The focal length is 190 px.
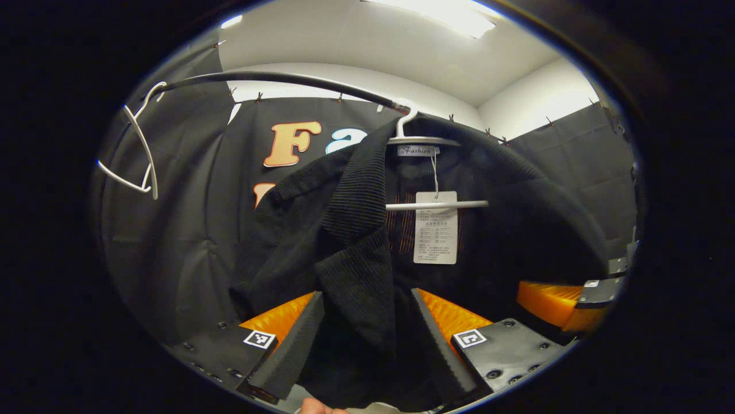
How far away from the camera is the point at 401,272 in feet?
0.630

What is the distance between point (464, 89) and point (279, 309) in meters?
2.624

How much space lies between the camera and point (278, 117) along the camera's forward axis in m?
0.884

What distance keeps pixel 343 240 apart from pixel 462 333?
0.143 meters

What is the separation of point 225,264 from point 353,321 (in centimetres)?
94.2

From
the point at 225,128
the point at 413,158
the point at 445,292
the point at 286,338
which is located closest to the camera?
the point at 286,338

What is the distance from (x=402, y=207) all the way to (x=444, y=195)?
0.050 m

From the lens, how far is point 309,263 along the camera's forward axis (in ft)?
0.596

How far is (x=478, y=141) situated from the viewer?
0.154 m

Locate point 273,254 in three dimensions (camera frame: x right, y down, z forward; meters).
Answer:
(-0.106, 0.059, 0.184)

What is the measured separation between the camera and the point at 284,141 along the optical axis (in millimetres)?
862

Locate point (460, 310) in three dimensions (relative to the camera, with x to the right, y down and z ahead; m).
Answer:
(0.064, 0.079, 0.095)

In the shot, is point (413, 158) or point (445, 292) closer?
point (445, 292)

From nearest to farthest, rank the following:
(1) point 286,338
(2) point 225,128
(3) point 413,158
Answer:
(1) point 286,338
(3) point 413,158
(2) point 225,128

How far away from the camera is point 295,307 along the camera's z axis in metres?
0.112

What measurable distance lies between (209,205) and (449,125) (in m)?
1.051

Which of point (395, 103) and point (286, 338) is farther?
point (395, 103)

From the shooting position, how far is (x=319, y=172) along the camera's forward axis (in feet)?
0.762

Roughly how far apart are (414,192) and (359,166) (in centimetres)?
7.1

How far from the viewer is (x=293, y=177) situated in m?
0.239

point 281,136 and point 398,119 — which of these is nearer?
point 398,119

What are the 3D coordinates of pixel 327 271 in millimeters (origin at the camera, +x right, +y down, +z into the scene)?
(-39, 71, 170)

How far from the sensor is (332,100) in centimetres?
97.6
